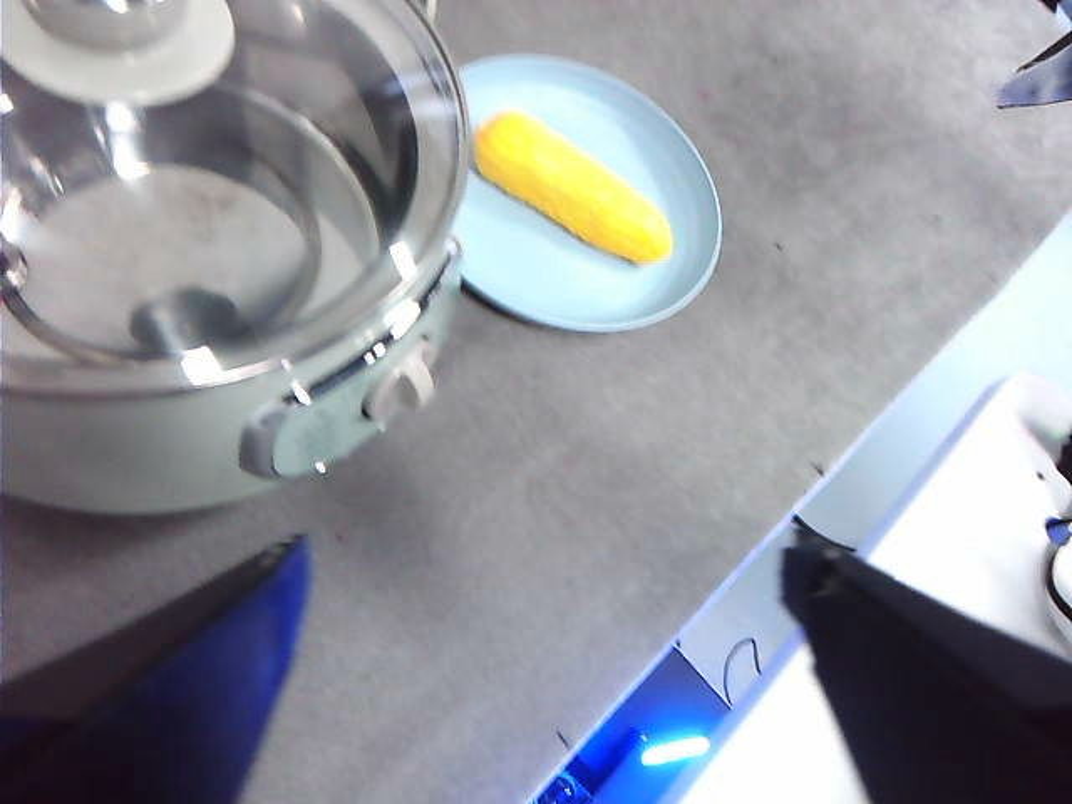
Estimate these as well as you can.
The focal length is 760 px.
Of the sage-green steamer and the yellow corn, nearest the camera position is the sage-green steamer.
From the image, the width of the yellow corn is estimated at 4.3 cm.
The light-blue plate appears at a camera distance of 44.9 cm.
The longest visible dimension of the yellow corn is 13.5 cm.
